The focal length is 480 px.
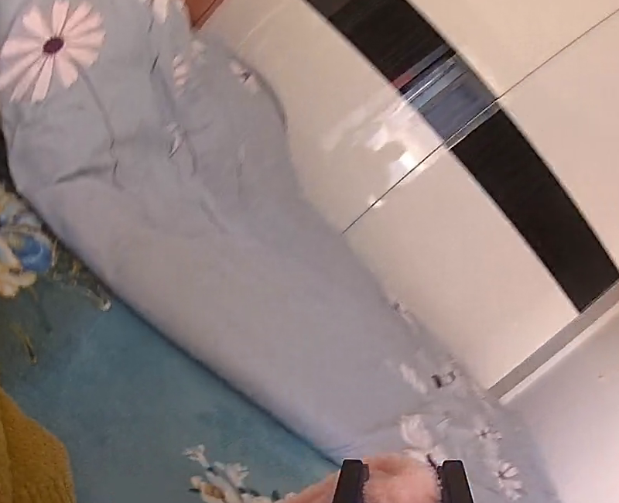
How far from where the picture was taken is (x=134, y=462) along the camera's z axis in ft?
1.374

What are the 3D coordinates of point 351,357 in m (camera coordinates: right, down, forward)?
(0.081, 0.207, 0.907)

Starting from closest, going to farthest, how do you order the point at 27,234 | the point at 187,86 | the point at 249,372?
the point at 27,234, the point at 249,372, the point at 187,86

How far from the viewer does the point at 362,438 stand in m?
0.687

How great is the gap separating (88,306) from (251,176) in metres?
0.694

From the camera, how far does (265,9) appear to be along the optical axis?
5.727 feet

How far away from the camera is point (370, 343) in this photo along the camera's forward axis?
106.3cm

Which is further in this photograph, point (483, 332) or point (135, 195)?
point (483, 332)

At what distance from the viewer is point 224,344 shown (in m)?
0.652

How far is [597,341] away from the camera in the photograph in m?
3.515

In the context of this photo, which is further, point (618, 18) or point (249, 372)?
point (618, 18)

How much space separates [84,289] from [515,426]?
167.3 cm

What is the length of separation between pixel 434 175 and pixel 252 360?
1.455 metres

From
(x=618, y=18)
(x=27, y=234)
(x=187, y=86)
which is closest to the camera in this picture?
(x=27, y=234)

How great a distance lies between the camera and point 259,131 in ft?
4.264

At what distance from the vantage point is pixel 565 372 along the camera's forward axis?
354.6 centimetres

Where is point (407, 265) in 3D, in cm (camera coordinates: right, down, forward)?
(42.0, 5.6, 201.9)

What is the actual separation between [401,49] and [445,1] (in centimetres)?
28.6

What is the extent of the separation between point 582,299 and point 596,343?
1953 millimetres

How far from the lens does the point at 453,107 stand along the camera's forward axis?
1.818 metres

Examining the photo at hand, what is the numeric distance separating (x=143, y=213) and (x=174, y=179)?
0.151m

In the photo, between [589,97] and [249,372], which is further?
[589,97]

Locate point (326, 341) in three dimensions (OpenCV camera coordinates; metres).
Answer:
(0.031, 0.169, 0.882)
